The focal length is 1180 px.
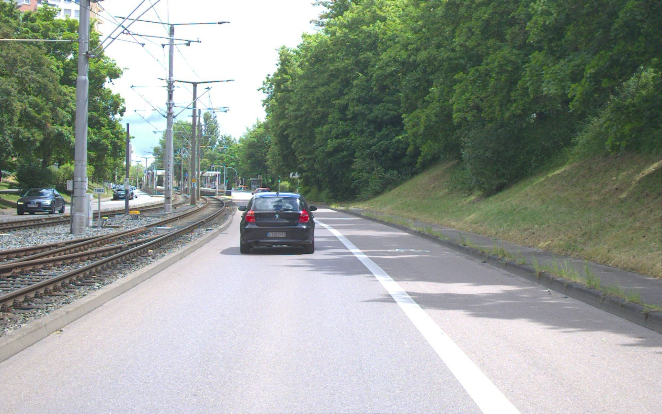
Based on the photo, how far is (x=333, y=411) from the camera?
26.6ft

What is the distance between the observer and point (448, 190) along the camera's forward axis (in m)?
64.2

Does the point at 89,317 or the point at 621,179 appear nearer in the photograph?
the point at 89,317

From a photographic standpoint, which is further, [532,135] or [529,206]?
[532,135]

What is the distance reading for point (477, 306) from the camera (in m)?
15.5

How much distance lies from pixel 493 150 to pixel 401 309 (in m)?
31.3

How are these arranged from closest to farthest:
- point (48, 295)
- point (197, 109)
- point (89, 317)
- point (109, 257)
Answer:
point (89, 317) < point (48, 295) < point (109, 257) < point (197, 109)

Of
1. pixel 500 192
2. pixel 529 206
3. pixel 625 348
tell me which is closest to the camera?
pixel 625 348

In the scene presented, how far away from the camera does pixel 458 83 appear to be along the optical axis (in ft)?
175

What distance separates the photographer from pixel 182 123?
67234 mm

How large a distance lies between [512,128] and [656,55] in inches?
714

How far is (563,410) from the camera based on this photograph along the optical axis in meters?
8.26

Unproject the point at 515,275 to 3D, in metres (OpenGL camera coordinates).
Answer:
(3.34, -1.28, -21.12)

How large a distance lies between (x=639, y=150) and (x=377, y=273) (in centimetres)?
1127

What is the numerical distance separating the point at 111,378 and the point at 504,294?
8.90 meters

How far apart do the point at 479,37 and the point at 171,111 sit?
979 inches

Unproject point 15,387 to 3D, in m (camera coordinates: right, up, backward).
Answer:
(-2.39, -1.40, -9.02)

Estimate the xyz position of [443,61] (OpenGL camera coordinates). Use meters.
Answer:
(5.26, 6.44, -54.20)

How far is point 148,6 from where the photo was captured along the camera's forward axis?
35392 mm

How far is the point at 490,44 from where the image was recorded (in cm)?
4597

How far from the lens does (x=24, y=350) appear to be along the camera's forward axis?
10.5 m

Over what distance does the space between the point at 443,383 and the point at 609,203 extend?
21.8m

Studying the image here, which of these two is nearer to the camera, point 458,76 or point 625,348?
point 625,348
